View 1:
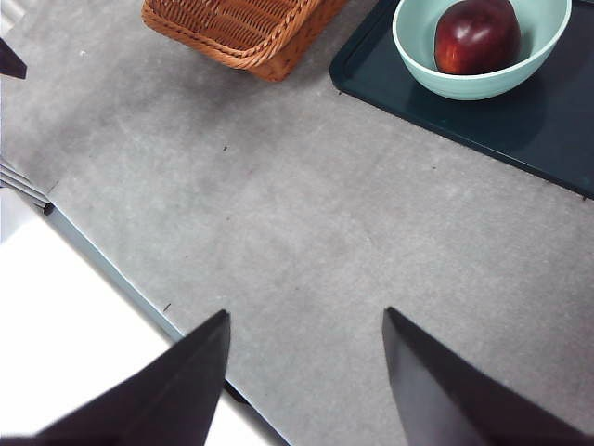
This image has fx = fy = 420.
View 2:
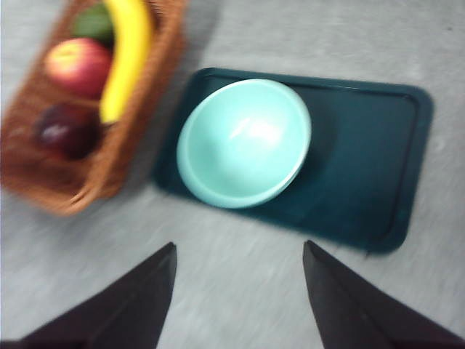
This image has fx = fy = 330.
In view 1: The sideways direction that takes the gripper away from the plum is left.
